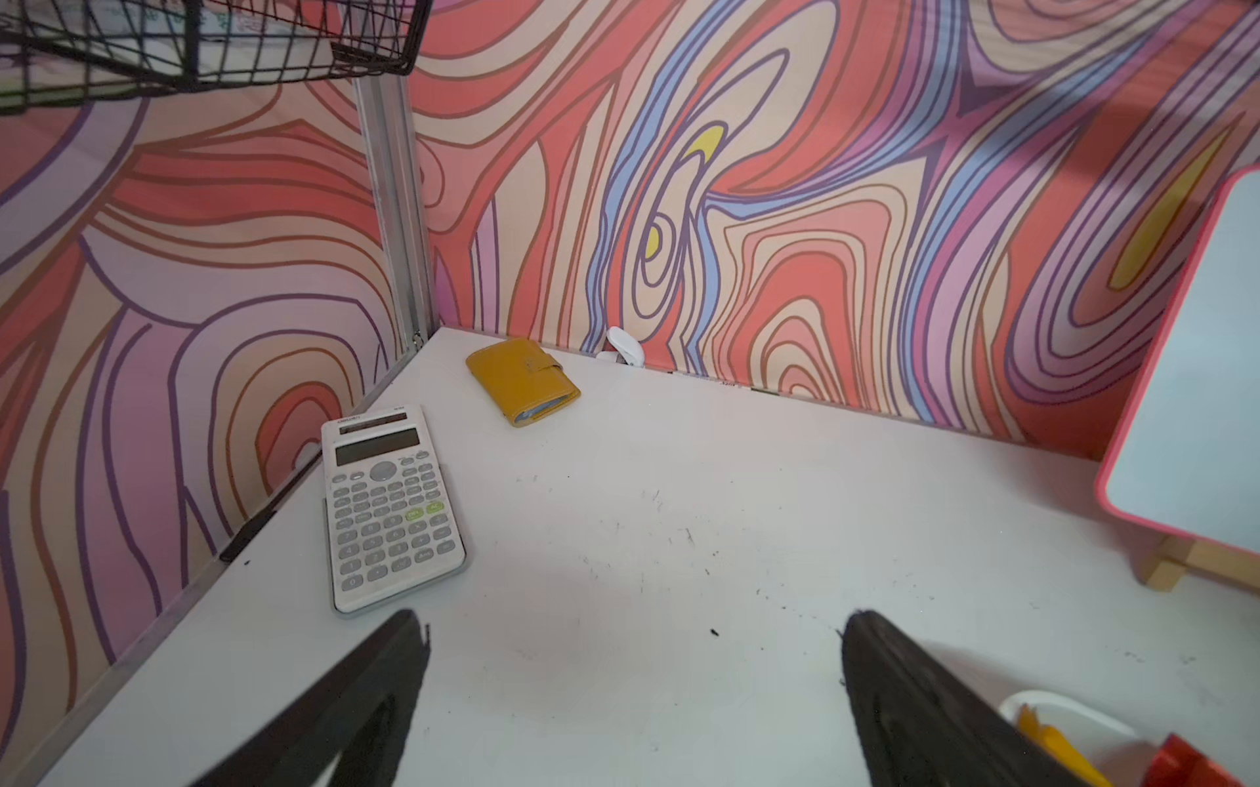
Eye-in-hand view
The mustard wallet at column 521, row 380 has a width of 3.1 inches.
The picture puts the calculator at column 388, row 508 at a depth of 12.9 inches.
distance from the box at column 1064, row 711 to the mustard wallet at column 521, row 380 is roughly 19.1 inches
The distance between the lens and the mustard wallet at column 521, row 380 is 17.9 inches.
